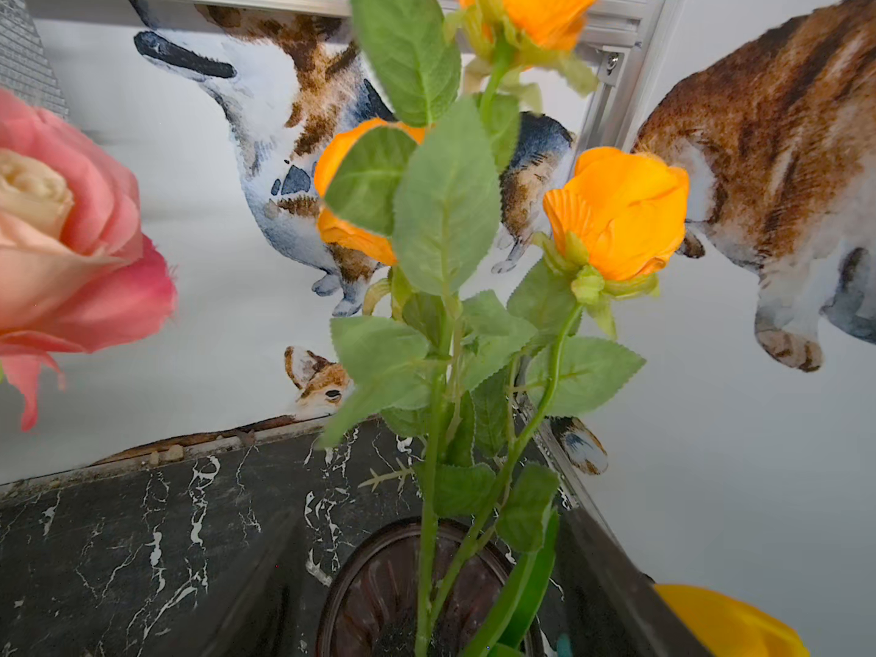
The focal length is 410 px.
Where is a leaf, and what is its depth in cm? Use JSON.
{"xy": [416, 61], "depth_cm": 10.9}
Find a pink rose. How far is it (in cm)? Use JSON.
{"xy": [13, 264], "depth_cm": 9.0}
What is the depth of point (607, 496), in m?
0.487
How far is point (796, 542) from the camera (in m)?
0.304
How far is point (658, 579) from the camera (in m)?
0.429
